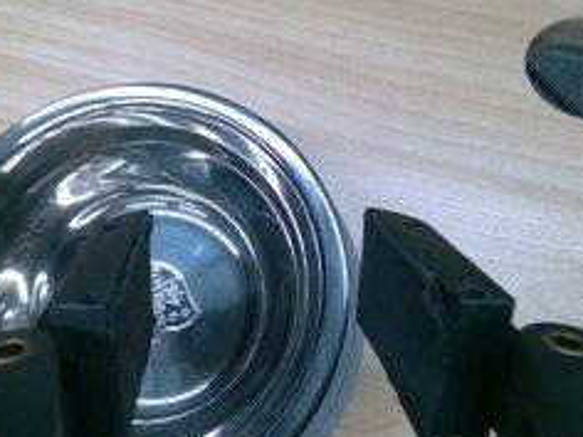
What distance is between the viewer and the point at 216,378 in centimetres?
18.6

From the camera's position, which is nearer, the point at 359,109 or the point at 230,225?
the point at 230,225

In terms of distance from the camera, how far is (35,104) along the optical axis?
0.796 feet

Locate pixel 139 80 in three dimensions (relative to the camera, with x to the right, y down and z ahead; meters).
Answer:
(-0.072, -0.066, 0.247)

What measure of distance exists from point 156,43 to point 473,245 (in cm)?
16.9

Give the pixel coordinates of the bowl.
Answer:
(62,203)

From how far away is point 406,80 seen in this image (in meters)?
0.25

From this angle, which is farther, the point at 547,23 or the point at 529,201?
the point at 547,23

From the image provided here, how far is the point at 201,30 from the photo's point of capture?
25.6cm

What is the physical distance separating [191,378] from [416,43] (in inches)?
6.96

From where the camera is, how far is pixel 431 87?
9.65 inches

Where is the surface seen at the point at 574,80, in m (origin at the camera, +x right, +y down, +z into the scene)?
(0.124, -0.062, 0.257)

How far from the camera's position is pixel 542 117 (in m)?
0.24

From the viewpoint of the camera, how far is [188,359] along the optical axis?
0.623 ft

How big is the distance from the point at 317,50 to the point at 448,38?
5.8cm

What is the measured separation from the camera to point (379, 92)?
244 millimetres

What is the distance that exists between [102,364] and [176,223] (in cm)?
13.5
